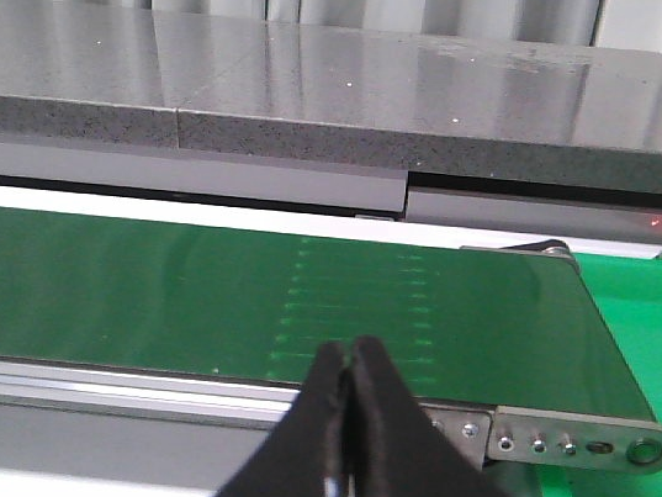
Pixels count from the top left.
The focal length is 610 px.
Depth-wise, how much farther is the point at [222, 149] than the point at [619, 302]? Roughly 92 millimetres farther from the camera.
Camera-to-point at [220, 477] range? That's 325 millimetres.
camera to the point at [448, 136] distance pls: The depth is 551 millimetres.
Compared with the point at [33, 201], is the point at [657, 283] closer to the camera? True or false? true
